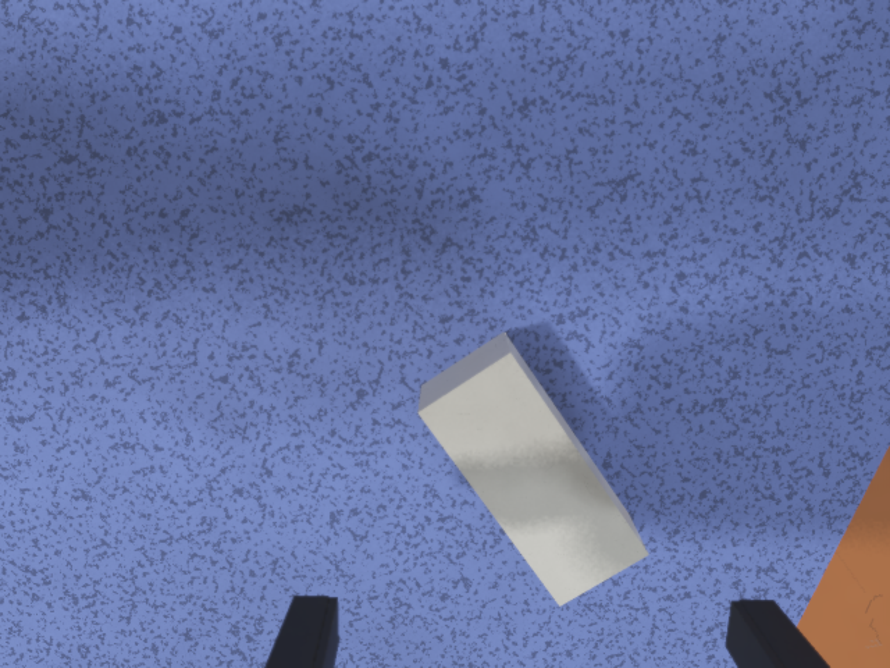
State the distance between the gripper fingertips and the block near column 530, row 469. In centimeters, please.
4.5 cm
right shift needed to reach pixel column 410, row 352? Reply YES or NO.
NO
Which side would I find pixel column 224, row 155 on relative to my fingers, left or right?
left
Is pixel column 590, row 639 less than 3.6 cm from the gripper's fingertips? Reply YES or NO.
NO
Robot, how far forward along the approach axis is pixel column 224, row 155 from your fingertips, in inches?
2.7 in
